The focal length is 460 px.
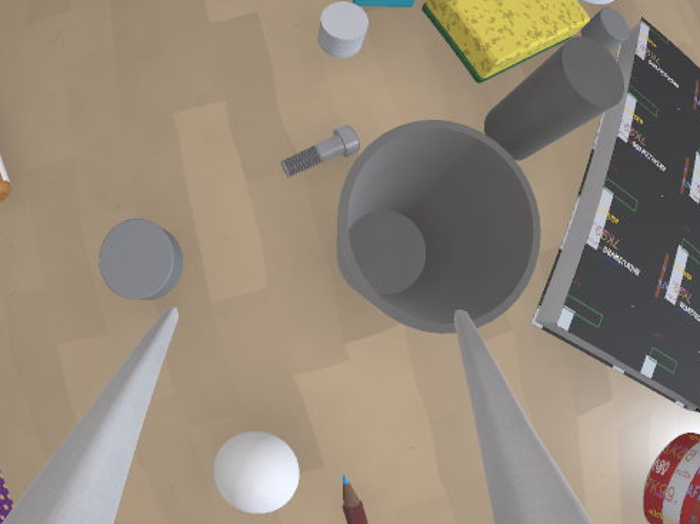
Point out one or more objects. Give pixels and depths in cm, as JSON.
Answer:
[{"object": "cup", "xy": [437, 226], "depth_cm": 21.3}, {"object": "bolt", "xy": [323, 150], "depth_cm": 21.9}, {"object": "ball", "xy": [256, 471], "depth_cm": 17.7}, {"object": "cylinder", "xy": [140, 260], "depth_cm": 19.3}]

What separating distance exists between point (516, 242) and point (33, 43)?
0.288 meters

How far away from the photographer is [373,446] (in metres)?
0.223

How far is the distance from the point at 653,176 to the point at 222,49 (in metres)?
0.265

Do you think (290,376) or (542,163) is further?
(542,163)

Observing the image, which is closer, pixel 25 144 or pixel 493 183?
pixel 493 183

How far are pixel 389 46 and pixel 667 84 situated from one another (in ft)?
0.639

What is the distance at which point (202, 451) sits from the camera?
21.0 centimetres

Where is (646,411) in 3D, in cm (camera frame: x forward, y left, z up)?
(25.0, -19.6, -10.1)

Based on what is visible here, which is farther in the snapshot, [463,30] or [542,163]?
[542,163]

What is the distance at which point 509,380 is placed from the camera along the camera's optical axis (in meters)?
0.237

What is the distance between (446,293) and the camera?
0.185 m

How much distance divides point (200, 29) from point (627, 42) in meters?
0.289

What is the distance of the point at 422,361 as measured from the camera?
230 mm

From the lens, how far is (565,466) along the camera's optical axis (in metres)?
0.238

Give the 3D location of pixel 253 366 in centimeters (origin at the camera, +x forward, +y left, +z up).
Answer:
(21.8, 4.7, -5.1)

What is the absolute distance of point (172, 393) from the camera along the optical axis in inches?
8.29

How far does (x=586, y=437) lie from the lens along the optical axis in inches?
9.50
